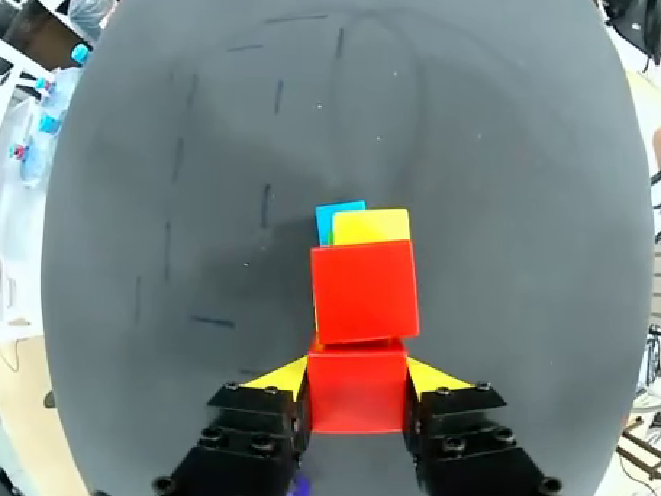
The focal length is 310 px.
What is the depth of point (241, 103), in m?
0.217
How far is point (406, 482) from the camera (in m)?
0.198
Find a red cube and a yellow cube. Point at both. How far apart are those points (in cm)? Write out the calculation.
Red cube: pixel (363, 282), depth ≈ 9.1 cm
Yellow cube: pixel (386, 224), depth ≈ 12.0 cm
Difference across the image ≈ 2.2 cm
Depth difference = 12.0 − 9.1 = 2.9 cm
Distance = √(difference across the image² + depth difference²) = √(2.2² + 2.9²) = 3.6 cm
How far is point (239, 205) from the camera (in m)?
0.212
